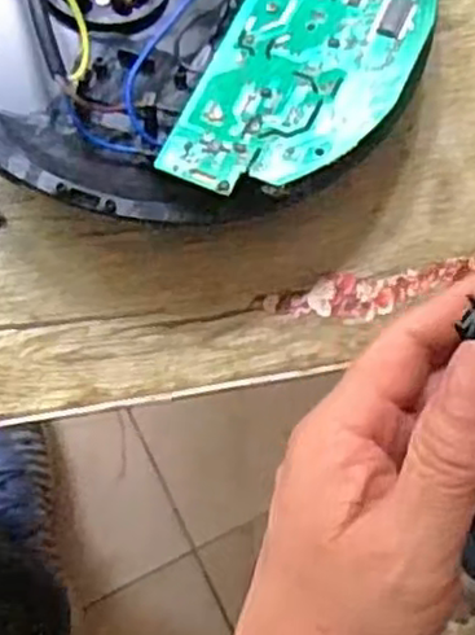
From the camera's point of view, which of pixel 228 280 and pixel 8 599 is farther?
pixel 8 599

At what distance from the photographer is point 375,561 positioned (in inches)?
9.18

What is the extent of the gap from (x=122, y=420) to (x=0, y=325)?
1.569ft

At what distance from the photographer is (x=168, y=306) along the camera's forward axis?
1.220 feet

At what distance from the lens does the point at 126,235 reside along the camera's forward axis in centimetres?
37.5

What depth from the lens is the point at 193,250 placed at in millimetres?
373

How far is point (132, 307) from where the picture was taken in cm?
37.2

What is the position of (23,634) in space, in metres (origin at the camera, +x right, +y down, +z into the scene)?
(-0.123, 0.182, 0.514)

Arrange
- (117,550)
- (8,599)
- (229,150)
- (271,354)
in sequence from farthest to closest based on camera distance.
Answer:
(117,550) > (8,599) > (271,354) > (229,150)

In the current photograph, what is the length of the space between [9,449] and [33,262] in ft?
1.39

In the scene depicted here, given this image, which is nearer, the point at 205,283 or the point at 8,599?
the point at 205,283

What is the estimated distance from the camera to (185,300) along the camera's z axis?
0.37 meters

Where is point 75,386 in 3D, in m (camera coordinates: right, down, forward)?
(-0.066, 0.028, 0.363)

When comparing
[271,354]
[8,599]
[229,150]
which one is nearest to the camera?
[229,150]

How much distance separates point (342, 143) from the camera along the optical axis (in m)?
0.33

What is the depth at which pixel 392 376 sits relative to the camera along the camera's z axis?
27.1 cm

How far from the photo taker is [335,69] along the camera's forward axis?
337 mm

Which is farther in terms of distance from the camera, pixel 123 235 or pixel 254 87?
pixel 123 235

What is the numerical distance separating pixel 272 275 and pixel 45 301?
0.314 feet

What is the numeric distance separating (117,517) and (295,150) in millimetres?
567

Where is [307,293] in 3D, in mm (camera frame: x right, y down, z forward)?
(30, -10, 370)

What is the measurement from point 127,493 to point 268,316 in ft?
1.65

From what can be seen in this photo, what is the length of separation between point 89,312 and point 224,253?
0.203 ft
